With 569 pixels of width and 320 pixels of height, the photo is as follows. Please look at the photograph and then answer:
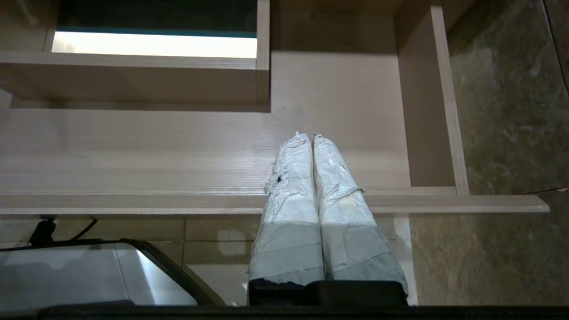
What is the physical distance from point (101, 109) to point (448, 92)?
20.88 inches

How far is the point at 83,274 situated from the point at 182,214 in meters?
0.29

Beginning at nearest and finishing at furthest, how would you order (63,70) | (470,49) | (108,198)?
(108,198)
(63,70)
(470,49)

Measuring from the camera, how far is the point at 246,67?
374 millimetres

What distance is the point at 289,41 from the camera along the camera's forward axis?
515 mm

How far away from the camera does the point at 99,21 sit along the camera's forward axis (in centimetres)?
53.4

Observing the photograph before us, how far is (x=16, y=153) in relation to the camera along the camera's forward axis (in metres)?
0.44

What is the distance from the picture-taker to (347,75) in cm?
50.8

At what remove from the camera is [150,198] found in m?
0.28

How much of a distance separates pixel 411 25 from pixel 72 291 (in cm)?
68.1

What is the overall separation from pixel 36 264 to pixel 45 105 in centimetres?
25.0

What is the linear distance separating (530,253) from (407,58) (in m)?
0.34

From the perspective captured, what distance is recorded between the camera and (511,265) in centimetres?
42.1

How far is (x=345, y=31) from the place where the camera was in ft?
1.73

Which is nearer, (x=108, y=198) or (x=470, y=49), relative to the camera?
(x=108, y=198)

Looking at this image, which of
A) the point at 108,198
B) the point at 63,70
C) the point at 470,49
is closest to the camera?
the point at 108,198

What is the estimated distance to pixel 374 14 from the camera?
0.53m

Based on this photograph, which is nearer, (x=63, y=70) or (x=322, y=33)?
(x=63, y=70)

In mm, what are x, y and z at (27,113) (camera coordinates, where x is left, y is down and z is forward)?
(413, -76, 454)

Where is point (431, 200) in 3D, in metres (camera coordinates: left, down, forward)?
(-0.145, 0.040, 0.283)

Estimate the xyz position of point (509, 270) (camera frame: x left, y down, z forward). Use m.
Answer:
(-0.337, 0.166, 0.424)

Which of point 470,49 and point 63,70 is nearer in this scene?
point 63,70

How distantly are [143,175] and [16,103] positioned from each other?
239mm
